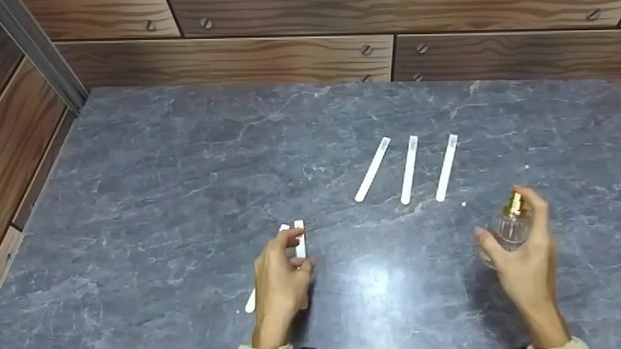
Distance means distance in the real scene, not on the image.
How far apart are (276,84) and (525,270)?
537mm

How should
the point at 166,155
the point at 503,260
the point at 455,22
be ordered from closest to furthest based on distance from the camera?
the point at 503,260, the point at 455,22, the point at 166,155

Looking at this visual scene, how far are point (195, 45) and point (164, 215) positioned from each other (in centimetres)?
29.5

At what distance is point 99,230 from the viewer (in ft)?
2.264

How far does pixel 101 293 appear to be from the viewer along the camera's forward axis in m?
0.630

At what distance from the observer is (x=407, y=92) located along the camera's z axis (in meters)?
0.775

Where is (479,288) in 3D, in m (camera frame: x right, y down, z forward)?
(0.227, 0.153, 0.574)

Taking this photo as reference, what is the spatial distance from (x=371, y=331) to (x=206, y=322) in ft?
0.717

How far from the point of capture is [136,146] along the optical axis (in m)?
0.768

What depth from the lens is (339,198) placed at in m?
0.670

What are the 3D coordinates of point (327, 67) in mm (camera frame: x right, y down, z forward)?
(31, -190, 781)

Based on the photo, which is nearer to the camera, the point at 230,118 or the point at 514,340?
the point at 514,340

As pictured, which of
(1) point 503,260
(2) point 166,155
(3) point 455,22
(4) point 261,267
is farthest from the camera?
(2) point 166,155

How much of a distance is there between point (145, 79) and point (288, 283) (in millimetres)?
530

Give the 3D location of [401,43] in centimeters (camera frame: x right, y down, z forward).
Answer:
(15.3, -21.9, 72.8)

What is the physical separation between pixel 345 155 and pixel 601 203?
0.392 meters

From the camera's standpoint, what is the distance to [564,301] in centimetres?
55.4

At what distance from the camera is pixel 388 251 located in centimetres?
61.7

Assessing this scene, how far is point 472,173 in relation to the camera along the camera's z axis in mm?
674

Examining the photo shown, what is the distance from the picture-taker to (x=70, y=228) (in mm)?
696

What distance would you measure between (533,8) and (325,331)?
56.7 centimetres

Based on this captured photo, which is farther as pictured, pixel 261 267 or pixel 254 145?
pixel 254 145
